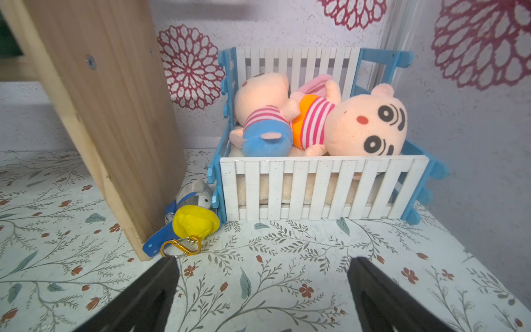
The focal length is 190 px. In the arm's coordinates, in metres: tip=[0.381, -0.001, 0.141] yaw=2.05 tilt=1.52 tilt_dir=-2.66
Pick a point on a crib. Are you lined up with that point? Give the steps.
Crib: pixel (316, 186)
Where the gripper would land if it went straight down: below the image
Error right in the image ≈ 0.072 m
Error up in the image ≈ 0.149 m
Image right, in the arm's axes = (cos(yaw), sin(yaw)) = (cos(2.05), sin(2.05)) = (-0.461, 0.887)
Image up, in the arm's axes = (-sin(yaw), cos(yaw)) = (-0.887, -0.461)
Move = error right · image right + error up · image up = 0.072 · (-0.461, 0.887) + 0.149 · (-0.887, -0.461) = (-0.165, -0.005) m
Target = tip + move = (0.381, -0.001) + (-0.165, -0.005) = (0.216, -0.006) m
Length of the move = √((-0.165)² + (-0.005)²) = 0.165 m
Lined up (within 0.02 m)? 0.165 ≥ 0.02, so no
